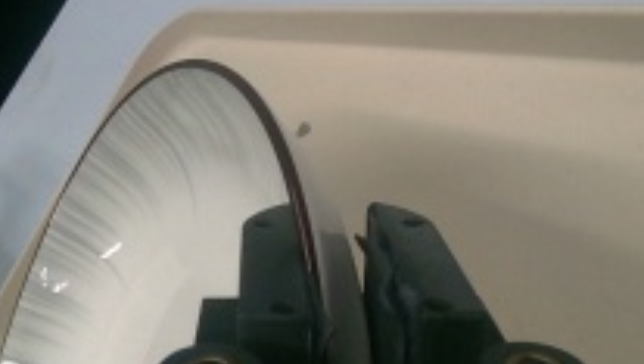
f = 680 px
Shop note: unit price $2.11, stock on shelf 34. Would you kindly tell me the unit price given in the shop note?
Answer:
The unit price is $2.11.
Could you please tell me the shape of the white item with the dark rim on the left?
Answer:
It is round, though it looks oval from this angle.
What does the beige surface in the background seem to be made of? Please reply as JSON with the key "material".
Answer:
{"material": "plastic"}
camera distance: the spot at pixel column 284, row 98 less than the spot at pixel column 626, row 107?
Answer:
No.
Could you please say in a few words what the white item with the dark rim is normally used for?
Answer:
Serving or holding food
